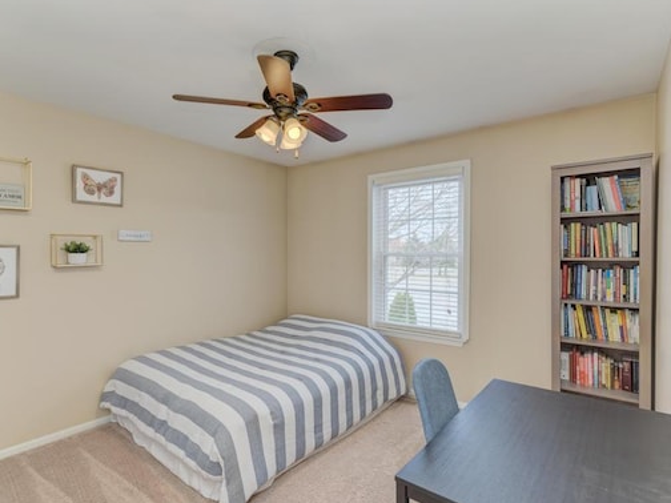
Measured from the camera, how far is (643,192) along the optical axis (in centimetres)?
233

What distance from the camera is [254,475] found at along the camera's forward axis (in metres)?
1.99

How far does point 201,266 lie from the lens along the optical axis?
354 centimetres

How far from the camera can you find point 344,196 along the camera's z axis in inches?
156

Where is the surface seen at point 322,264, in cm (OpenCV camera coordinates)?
(-15, 14, 414)

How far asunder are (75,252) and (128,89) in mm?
1207

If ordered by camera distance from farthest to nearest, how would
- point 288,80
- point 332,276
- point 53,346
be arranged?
1. point 332,276
2. point 53,346
3. point 288,80

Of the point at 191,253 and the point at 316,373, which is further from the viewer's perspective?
the point at 191,253

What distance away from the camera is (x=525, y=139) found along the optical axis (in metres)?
3.00

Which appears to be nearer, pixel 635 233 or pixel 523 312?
pixel 635 233

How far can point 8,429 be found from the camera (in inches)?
92.1

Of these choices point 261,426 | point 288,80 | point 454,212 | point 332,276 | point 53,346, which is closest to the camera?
point 288,80

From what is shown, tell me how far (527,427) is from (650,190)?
1.69 metres

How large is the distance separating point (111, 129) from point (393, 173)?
7.95 feet

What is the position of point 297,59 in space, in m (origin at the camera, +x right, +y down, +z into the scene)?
(-0.21, -1.01, 2.00)

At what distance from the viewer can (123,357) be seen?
294 cm

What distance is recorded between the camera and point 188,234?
3433 millimetres

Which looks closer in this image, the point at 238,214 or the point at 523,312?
the point at 523,312

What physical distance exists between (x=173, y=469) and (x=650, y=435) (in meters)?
2.34

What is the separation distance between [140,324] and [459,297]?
269cm

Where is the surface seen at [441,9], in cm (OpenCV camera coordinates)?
(45, -103, 168)

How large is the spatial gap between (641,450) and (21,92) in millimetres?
3628

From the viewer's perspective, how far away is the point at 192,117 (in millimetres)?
2833
